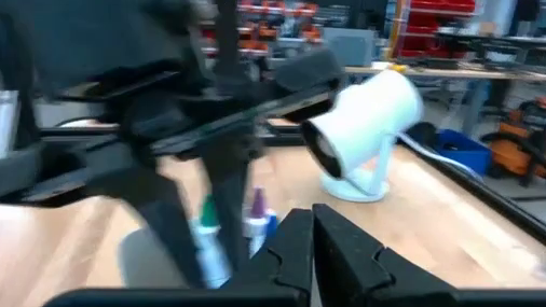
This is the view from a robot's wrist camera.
Q1. What's the camera's distance to the spot at pixel 68,71? Answer in a sentence.
A1. It's 4.8 inches away.

Q2. the depth at the spot at pixel 110,283? Tell me briefly.
A2. About 13.3 inches from the camera.

Q3. I want to know how far the spot at pixel 285,201 is from the spot at pixel 69,152. Tell me briefly.
A3. Roughly 13.8 inches.

Q4. Estimate depth: the spot at pixel 285,201. Tell me briefly.
A4. Around 19.6 inches.

Q5. From the viewpoint of this shot, is the spot at pixel 69,152 under 10 inches away?
A5. Yes.

